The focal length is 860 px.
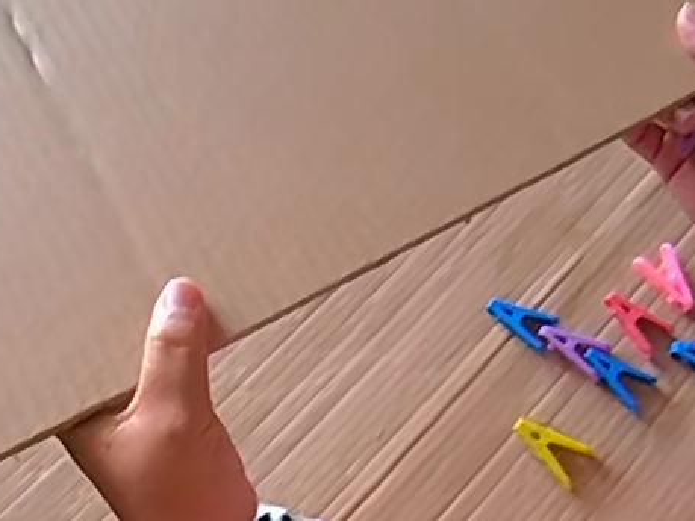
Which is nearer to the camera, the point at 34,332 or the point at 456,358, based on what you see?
the point at 34,332

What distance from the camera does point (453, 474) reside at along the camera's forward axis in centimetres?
60.3

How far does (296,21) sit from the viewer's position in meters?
0.41

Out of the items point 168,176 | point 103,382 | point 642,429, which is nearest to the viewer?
point 103,382

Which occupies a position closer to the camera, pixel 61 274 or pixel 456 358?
pixel 61 274

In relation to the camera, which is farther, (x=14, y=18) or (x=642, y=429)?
(x=642, y=429)

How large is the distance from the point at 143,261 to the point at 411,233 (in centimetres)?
11.5

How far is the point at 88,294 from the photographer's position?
349mm

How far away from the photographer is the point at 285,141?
382 mm

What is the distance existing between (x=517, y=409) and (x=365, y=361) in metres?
0.12

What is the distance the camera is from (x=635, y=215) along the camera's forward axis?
65.5 cm

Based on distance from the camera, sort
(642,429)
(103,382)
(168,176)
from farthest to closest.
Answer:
(642,429) > (168,176) > (103,382)

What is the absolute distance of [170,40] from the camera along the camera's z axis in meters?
0.40

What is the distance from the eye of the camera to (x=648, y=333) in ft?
2.07

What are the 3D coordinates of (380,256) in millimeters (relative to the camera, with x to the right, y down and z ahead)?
(14, -2, 370)

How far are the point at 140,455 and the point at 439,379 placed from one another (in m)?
0.34

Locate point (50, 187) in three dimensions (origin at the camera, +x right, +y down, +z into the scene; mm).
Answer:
(-125, -31, 363)

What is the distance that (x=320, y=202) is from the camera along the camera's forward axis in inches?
14.78

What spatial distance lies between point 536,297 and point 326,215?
1.056 feet

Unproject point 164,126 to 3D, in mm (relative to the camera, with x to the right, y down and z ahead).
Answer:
(-81, -59, 381)

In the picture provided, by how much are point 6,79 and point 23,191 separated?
55 mm

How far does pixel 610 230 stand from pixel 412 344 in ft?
0.58

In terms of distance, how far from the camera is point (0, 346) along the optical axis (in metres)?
0.34
